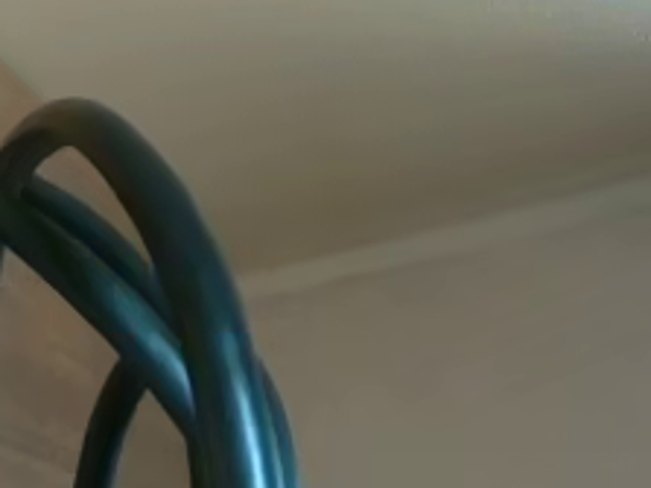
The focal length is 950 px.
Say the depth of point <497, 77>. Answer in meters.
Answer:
0.707
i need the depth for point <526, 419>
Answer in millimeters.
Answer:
845
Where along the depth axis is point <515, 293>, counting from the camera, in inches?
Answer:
35.0
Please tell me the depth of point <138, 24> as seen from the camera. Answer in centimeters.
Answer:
59.1
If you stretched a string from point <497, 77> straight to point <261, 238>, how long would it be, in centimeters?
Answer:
29.5
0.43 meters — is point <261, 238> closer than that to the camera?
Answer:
no
